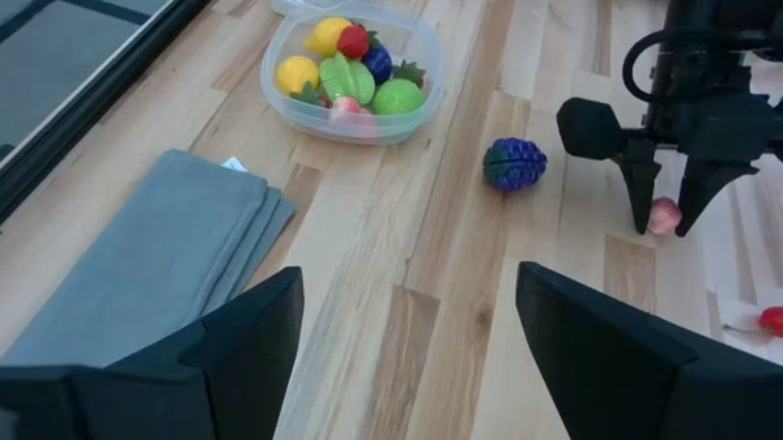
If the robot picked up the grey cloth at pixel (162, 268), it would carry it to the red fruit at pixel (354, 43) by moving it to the right in the frame.
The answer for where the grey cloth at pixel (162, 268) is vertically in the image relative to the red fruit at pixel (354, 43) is down.
